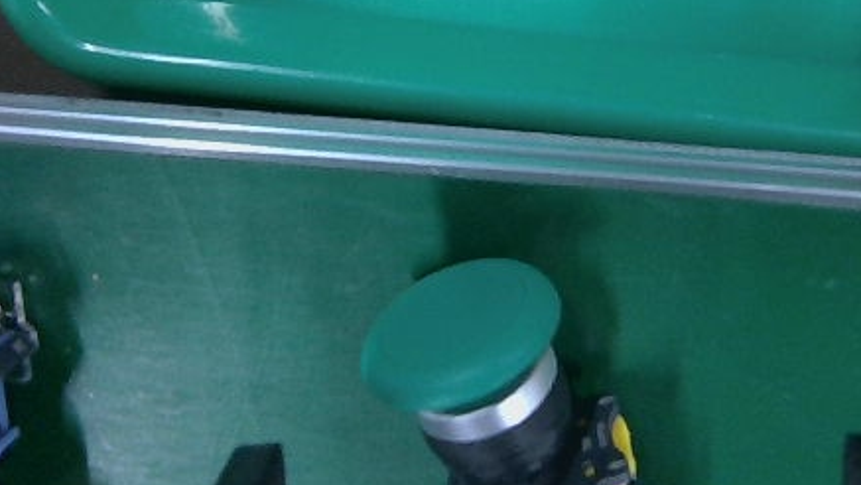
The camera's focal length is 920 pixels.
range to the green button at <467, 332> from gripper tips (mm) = 30
